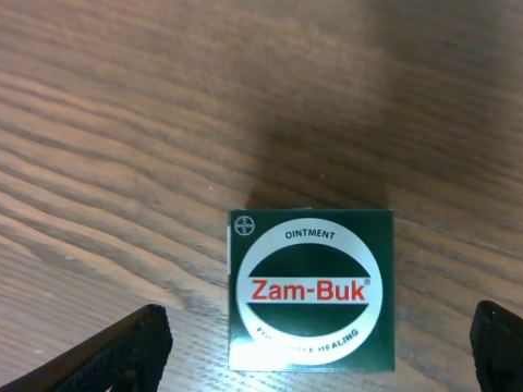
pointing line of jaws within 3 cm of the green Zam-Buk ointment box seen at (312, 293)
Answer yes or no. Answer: yes
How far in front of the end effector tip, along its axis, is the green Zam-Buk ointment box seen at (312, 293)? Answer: Along the gripper's pointing direction, the green Zam-Buk ointment box seen at (312, 293) lies ahead of the fingertips by 3.2 cm.
